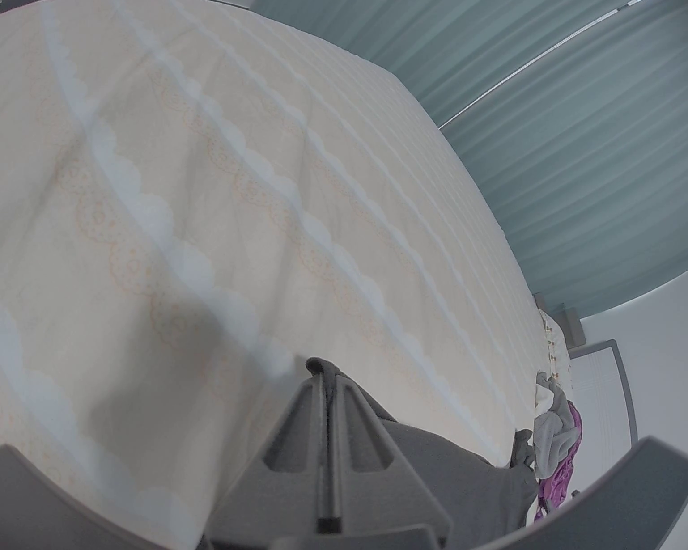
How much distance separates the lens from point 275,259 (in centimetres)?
11.7

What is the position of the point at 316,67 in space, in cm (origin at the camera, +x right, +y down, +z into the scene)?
(-3.6, -30.4, 26.4)

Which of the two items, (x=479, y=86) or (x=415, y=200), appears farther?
(x=479, y=86)

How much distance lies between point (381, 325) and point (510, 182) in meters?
1.478

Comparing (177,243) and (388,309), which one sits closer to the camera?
(177,243)

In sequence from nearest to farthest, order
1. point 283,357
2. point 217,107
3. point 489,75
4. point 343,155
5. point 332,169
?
1. point 283,357
2. point 217,107
3. point 332,169
4. point 343,155
5. point 489,75

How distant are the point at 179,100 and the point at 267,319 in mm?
149

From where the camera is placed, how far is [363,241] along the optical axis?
0.568 ft

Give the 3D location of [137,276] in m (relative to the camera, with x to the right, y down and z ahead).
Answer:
(-0.079, 0.001, 0.069)

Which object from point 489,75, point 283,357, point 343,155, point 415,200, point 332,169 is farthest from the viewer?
point 489,75

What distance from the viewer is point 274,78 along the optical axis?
182 millimetres

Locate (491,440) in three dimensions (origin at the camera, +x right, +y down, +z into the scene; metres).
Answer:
(0.185, 0.207, 0.226)

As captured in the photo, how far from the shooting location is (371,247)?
178mm

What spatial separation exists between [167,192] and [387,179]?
21.6cm

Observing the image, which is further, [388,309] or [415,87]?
[415,87]

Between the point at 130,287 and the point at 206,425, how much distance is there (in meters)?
0.059

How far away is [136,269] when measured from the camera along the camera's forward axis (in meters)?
0.069

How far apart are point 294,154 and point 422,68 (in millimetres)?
1423

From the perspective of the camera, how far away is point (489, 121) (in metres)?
0.994

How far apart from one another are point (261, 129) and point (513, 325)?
59.5 cm

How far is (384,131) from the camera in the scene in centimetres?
32.0

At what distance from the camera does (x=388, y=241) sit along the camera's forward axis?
19.8cm

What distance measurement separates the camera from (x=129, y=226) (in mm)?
71
